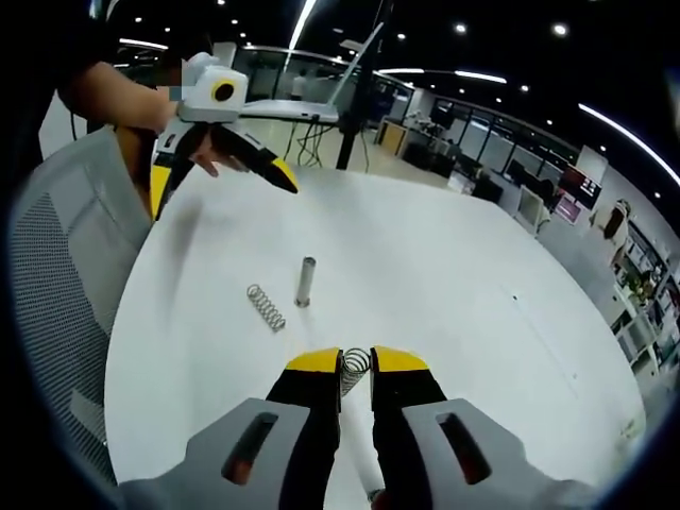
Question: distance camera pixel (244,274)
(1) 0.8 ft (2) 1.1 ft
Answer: 1

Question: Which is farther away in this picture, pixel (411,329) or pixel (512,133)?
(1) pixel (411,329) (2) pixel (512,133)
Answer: 2

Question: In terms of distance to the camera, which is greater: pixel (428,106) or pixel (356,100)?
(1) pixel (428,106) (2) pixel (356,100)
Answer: 1

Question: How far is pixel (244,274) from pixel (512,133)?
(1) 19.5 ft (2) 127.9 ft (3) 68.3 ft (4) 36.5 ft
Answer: 1

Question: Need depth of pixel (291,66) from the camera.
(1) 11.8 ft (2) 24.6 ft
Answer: 1

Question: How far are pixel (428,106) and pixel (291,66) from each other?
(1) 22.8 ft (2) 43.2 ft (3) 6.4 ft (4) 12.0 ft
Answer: 4

